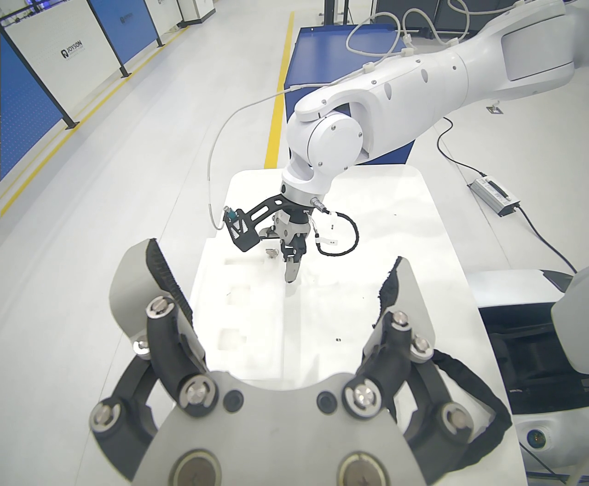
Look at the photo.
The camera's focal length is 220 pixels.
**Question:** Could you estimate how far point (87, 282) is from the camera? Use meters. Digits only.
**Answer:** 1.281

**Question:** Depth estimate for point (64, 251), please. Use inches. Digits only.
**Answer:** 56.5

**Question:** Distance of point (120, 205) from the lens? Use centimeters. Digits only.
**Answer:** 162.3

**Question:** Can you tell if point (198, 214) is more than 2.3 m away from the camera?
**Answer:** No

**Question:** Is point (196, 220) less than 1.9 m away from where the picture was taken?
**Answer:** Yes

